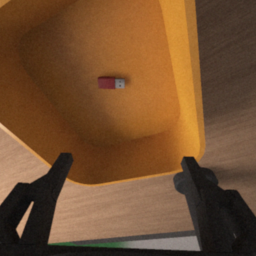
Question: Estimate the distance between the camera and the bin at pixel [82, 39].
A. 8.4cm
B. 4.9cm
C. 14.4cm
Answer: C

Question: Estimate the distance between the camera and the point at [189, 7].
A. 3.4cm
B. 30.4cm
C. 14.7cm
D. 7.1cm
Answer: D

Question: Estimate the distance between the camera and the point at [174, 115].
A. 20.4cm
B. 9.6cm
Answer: A

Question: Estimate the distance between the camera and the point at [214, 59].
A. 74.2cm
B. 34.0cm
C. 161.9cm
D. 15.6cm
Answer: D

